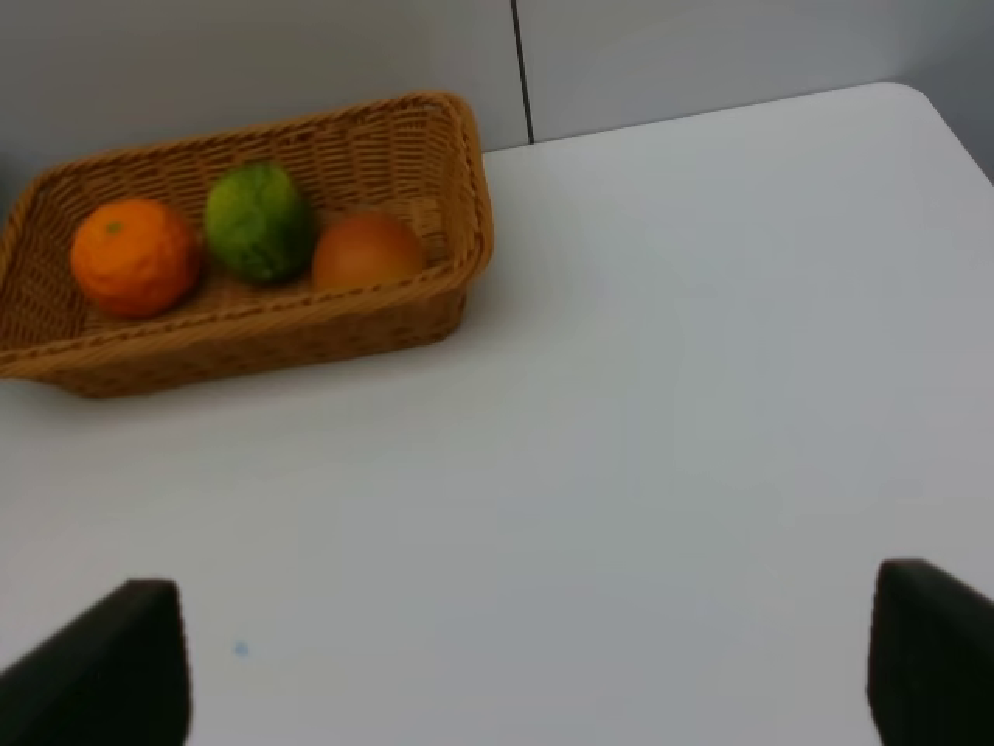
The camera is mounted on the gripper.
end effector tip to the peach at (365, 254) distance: 43 cm
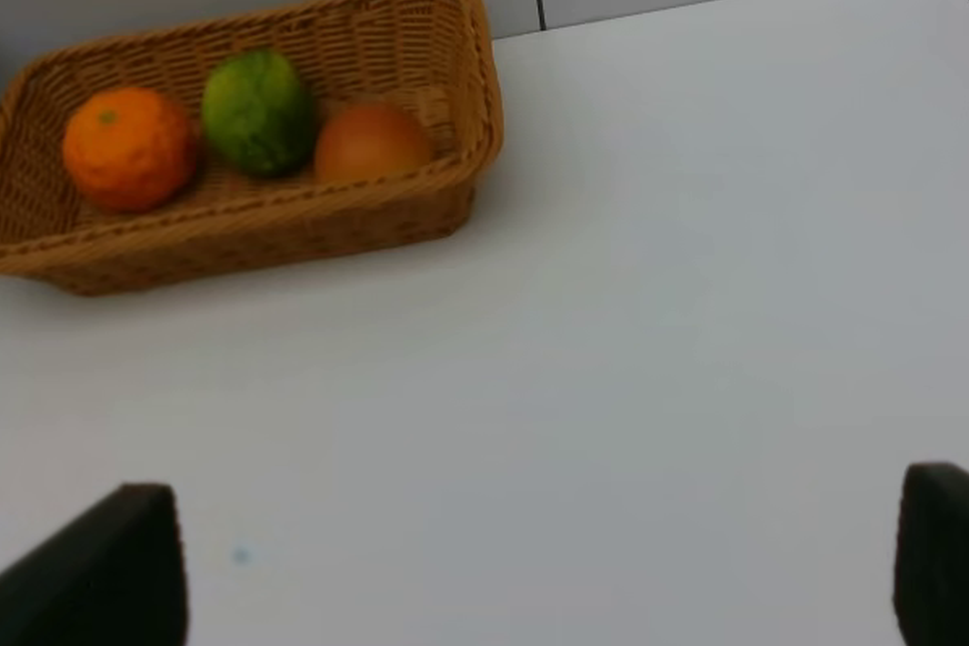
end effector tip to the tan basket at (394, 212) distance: 41 cm
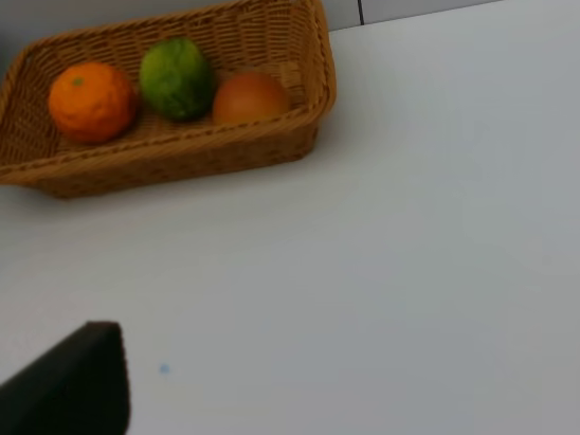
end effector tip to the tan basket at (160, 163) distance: 43 cm
